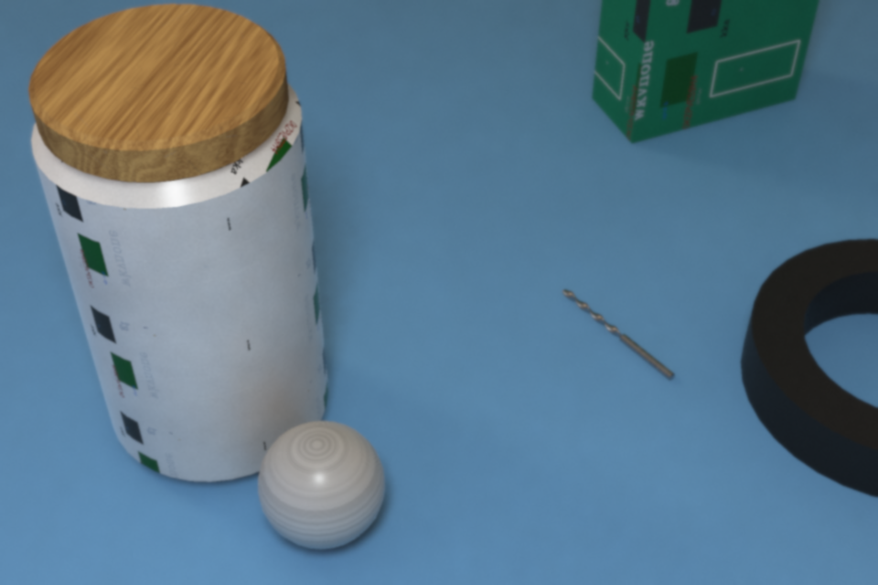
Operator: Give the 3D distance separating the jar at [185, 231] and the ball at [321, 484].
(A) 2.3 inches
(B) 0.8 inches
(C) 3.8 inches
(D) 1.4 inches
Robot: C
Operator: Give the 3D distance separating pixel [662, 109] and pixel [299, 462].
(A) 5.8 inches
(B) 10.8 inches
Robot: B
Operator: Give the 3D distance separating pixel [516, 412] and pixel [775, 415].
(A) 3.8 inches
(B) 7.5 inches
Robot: A
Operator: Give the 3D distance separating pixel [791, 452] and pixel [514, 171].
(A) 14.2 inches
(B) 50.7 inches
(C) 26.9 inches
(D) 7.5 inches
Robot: D
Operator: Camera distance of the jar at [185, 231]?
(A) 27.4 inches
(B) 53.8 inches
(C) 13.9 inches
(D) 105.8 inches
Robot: C
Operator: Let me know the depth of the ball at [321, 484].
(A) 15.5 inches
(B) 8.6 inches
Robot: A
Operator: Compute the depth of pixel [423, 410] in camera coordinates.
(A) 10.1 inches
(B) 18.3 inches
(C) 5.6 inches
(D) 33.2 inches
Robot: B
